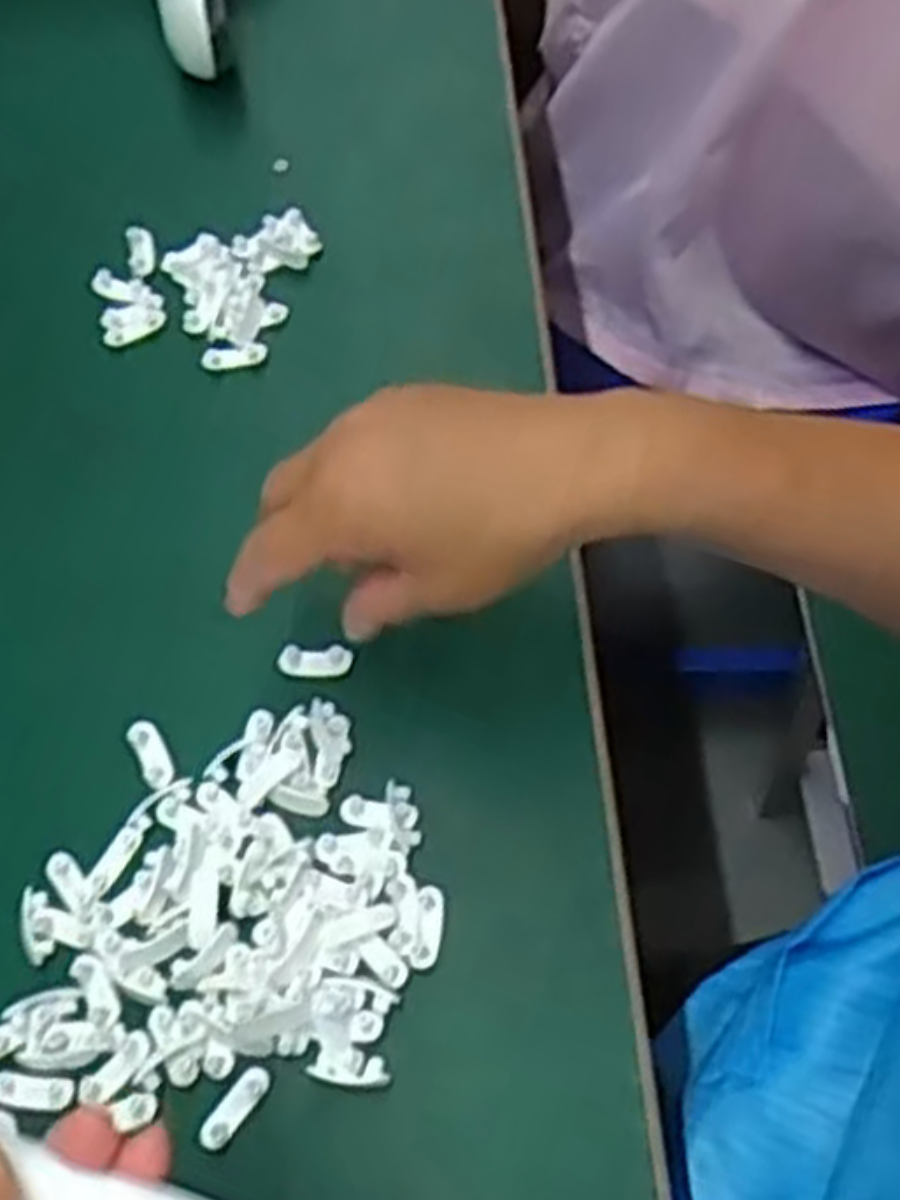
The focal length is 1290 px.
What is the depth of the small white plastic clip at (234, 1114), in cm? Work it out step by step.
Opposite edges: (265, 1068), (203, 1150)
Actual size ≈ 3.4 cm
Size in pixels = √((265 − 203)² + (1150 − 1068)²) = 103 px
Distance from the camera = focal length × actual size / size in pixels = 1290 × 3.4 / 103 = 42.6 cm
